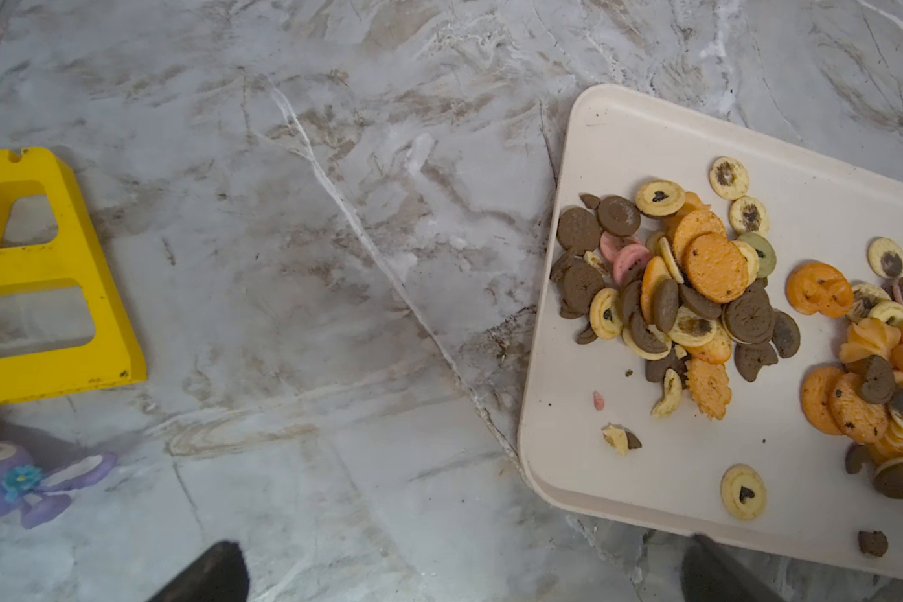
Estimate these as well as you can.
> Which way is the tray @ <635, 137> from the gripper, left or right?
I'm going with right.
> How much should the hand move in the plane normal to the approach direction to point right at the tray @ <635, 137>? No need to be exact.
The gripper should go 12 cm to the right and 5 cm up.
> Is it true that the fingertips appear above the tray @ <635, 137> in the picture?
No.
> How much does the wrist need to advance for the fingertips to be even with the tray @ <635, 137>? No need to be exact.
Close to 27 cm.
